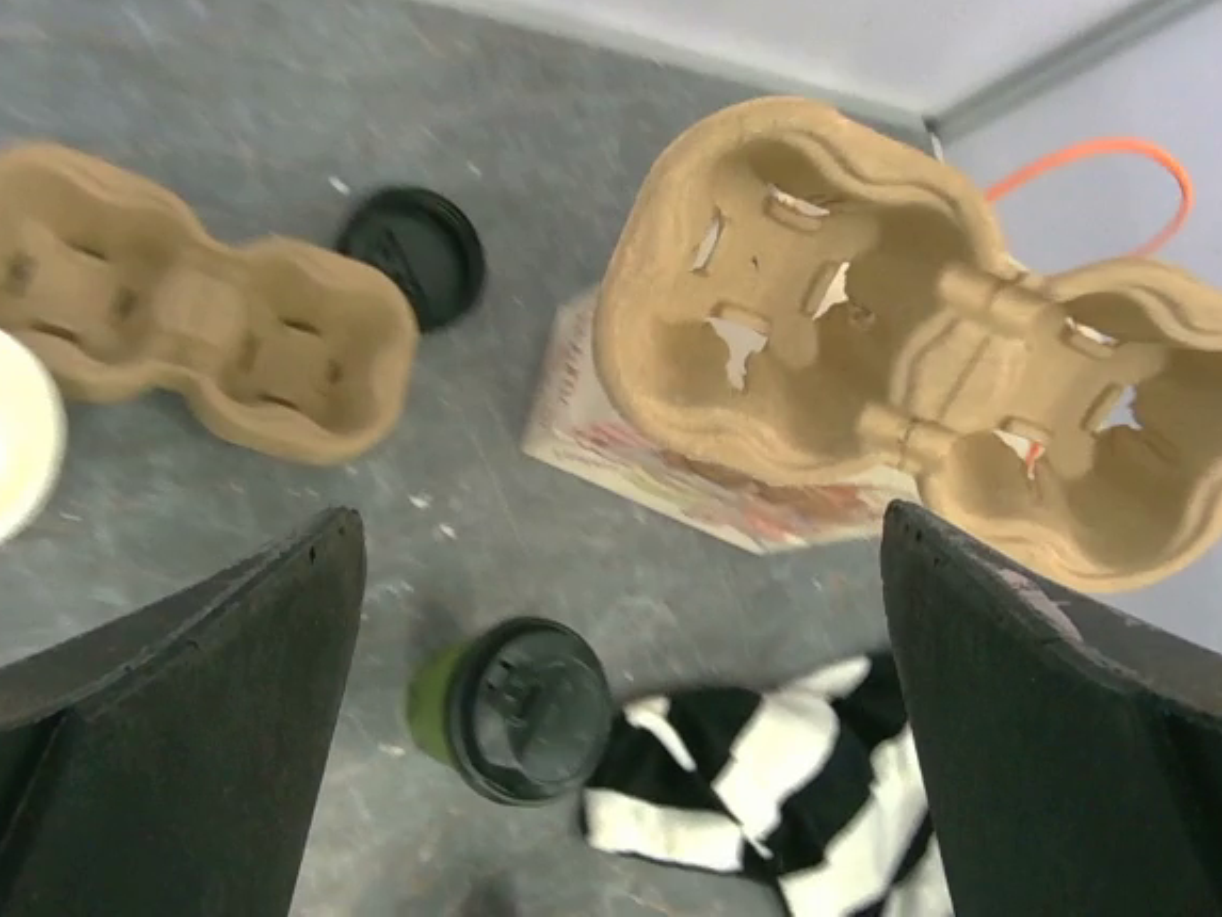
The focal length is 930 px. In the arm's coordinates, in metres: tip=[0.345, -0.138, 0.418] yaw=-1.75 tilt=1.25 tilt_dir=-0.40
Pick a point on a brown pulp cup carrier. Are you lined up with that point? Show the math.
Brown pulp cup carrier: at (971, 357)
Where the gripper would land, going straight down: (191, 645)
Error right in the picture ≈ 0.140 m
Error up in the picture ≈ 0.065 m
Picture right, in the arm's axes = (cos(yaw), sin(yaw)) = (cos(-1.75), sin(-1.75)) = (-0.178, -0.984)
Picture up, in the arm's axes = (-sin(yaw), cos(yaw)) = (0.984, -0.178)
Move = error right × picture right + error up × picture up = 0.140 × (-0.178, -0.984) + 0.065 × (0.984, -0.178) = (0.039, -0.149) m
Goal = tip + move = (0.345, -0.138) + (0.039, -0.149) = (0.384, -0.287) m
Distance to move = √(0.039² + (-0.149)²) = 0.154 m
Lined up (within 0.02 m)? 0.154 ≥ 0.02, so no
